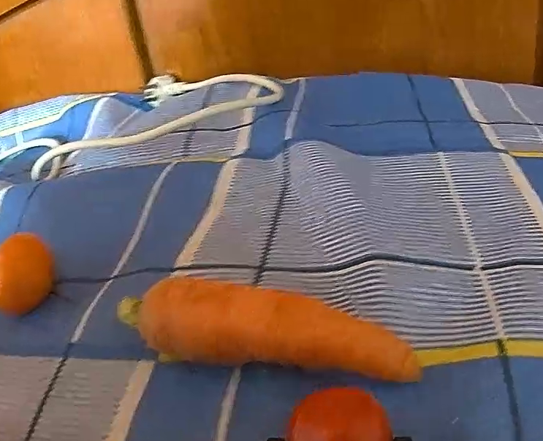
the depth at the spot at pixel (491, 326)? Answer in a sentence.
As far as I can tell, the spot at pixel (491, 326) is 143 mm from the camera.
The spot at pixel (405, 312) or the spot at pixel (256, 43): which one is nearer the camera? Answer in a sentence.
Of the spot at pixel (405, 312) and the spot at pixel (256, 43), the lower depth value goes to the spot at pixel (405, 312).
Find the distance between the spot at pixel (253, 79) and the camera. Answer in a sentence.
As far as I can tell, the spot at pixel (253, 79) is 365 mm from the camera.
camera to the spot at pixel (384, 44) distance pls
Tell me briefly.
The spot at pixel (384, 44) sits 394 mm from the camera.
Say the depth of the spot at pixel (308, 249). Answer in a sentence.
The picture puts the spot at pixel (308, 249) at a depth of 199 mm.
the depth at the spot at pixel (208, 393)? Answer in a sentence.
From where the picture was taken, the spot at pixel (208, 393) is about 142 mm away.
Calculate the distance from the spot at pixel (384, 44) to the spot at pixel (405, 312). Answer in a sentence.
A straight line from the spot at pixel (384, 44) to the spot at pixel (405, 312) would be 316 mm long.
